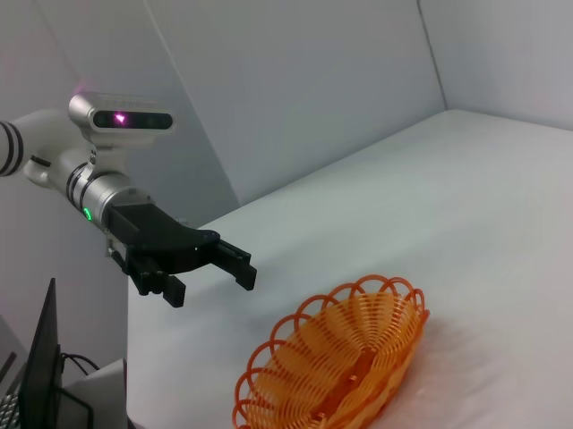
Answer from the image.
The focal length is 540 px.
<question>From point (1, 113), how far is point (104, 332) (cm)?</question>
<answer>around 56.3 cm</answer>
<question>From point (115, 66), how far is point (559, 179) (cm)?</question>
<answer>around 91.5 cm</answer>
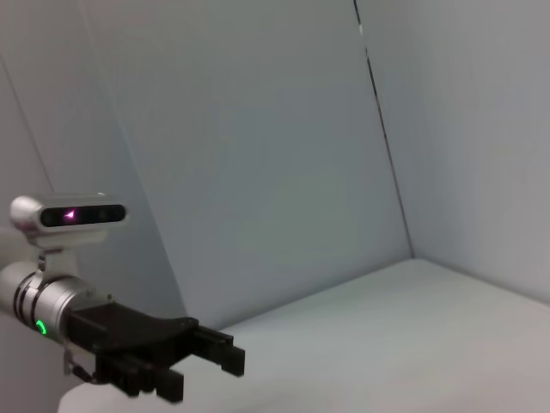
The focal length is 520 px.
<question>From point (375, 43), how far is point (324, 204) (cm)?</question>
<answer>around 26.3 cm</answer>
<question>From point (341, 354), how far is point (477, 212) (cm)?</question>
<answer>around 26.7 cm</answer>
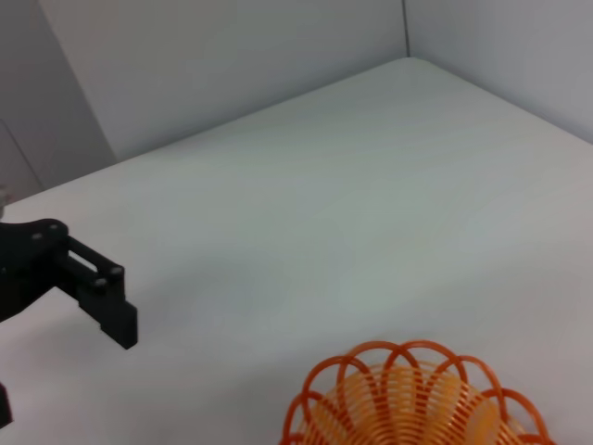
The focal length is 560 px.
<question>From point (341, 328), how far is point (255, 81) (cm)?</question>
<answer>around 40.1 cm</answer>
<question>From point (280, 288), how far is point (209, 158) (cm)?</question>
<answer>around 24.4 cm</answer>
